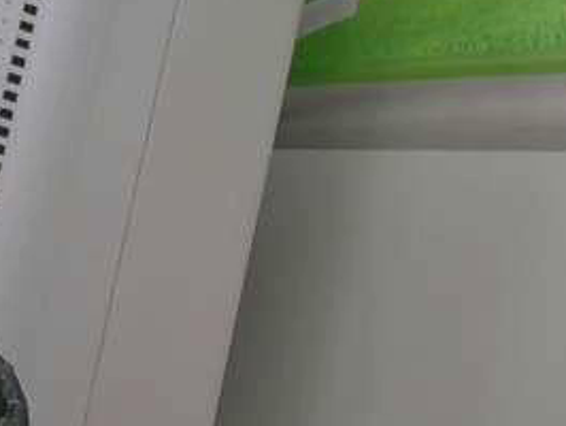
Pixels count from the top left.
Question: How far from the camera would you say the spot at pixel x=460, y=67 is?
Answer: roughly 980 millimetres

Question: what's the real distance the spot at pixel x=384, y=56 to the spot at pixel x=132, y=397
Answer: roughly 547 millimetres

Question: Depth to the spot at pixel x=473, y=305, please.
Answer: roughly 891 millimetres

